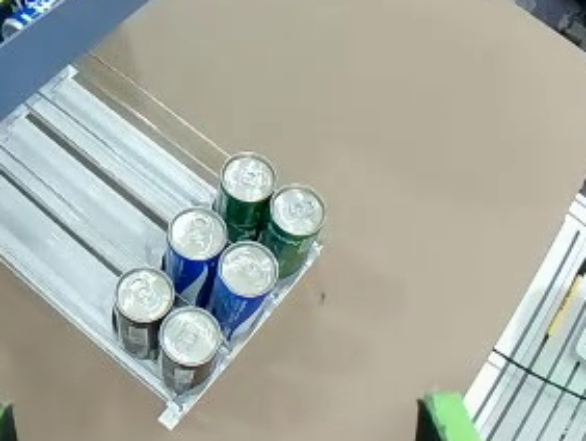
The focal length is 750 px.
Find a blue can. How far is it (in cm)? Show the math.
Location: (196, 240)
Edges: (167, 246), (216, 261)
Apparent span = sqrt((216 - 167)^2 + (261 - 246)^2) = 51 px
True span: about 4.5 cm
Depth = focal length * true span / apparent span = 750 * 4.5 / 51 = 66.2 cm
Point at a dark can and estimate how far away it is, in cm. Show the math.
Location: (144, 292)
Edges: (115, 302), (162, 319)
Apparent span = sqrt((162 - 115)^2 + (319 - 302)^2) = 50 px
True span: about 4.2 cm
Depth = focal length * true span / apparent span = 750 * 4.2 / 50 = 63.0 cm
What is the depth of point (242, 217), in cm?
69.3
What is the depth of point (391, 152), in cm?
88.3
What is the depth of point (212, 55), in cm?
92.4
